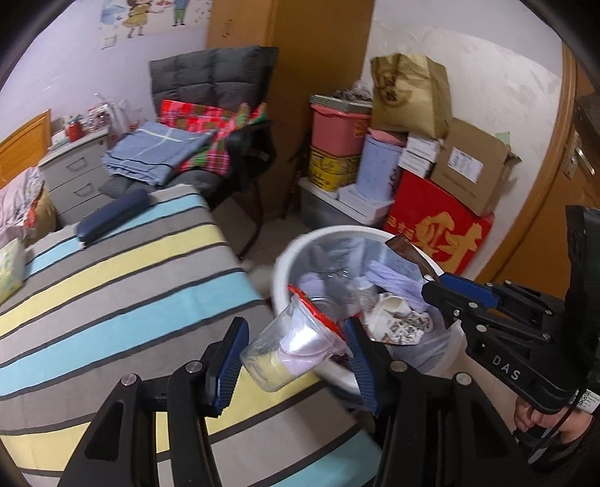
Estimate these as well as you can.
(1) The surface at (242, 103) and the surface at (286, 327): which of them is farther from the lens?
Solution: surface at (242, 103)
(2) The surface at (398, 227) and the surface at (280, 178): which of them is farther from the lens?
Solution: surface at (280, 178)
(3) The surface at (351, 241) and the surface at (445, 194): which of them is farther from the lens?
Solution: surface at (445, 194)
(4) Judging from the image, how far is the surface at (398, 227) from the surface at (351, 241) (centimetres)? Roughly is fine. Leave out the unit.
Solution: 65
